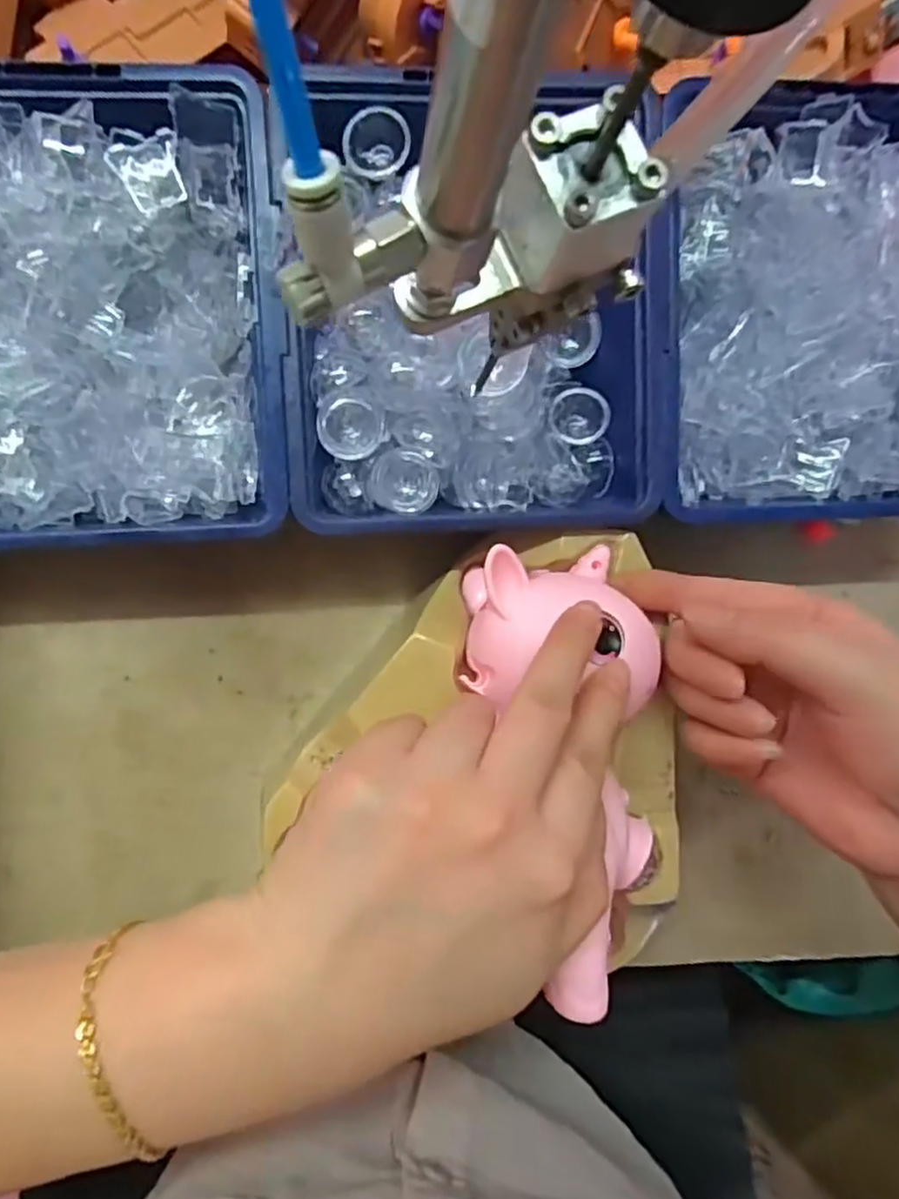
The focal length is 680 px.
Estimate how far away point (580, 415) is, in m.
0.282
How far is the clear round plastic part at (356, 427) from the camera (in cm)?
26.0
